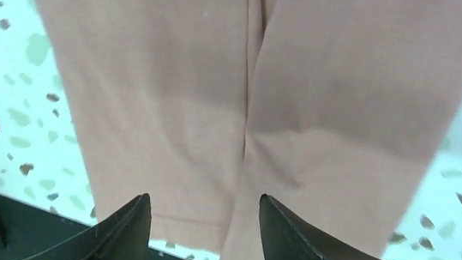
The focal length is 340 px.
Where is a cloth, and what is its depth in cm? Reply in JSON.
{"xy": [233, 75], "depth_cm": 18.8}
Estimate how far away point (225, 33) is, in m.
0.176
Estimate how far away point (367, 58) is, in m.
0.161
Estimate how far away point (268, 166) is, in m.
0.215
